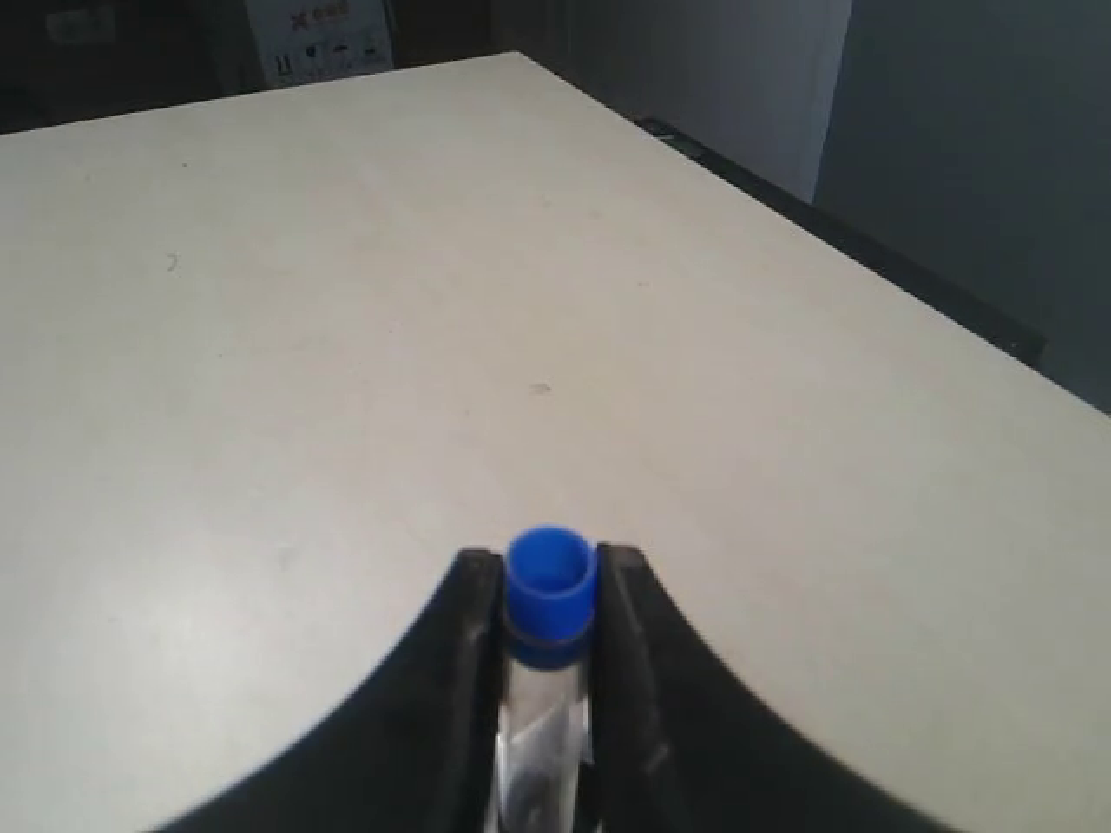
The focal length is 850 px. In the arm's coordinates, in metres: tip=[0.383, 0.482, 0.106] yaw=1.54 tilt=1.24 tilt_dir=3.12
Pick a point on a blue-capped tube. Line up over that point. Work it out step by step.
Blue-capped tube: pixel (551, 597)
Where the gripper would land: (549, 608)
Offset right in the image ≈ 0.000 m
Offset up in the image ≈ -0.008 m
Image right, in the arm's axes = (cos(yaw), sin(yaw)) = (cos(1.54), sin(1.54)) = (0.031, 1.000)
Image up, in the arm's axes = (-sin(yaw), cos(yaw)) = (-1.000, 0.031)
Move = offset right × image right + offset up × image up = 0.000 × (0.031, 1.000) + (-0.008) × (-1.000, 0.031) = (0.008, 0.000) m
Target = tip + move = (0.383, 0.482) + (0.008, 0.000) = (0.391, 0.482) m
Distance to move = √(0.008² + 0.000²) = 0.008 m
Lined up before moving (within 0.02 m)? 0.008 < 0.02, so yes
